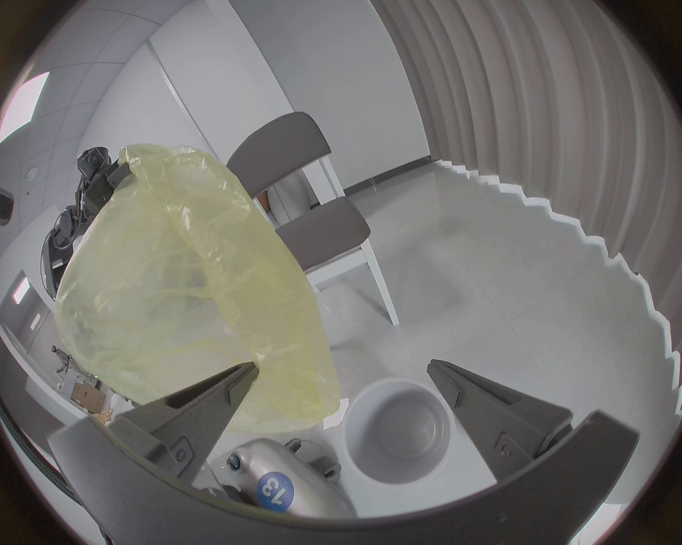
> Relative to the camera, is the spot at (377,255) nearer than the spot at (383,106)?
yep
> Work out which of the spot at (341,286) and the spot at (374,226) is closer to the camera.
spot at (341,286)
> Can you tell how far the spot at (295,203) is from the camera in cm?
118.6
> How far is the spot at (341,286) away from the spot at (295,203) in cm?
65.7
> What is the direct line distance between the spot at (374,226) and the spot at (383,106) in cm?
126.1
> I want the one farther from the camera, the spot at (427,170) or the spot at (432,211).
spot at (427,170)
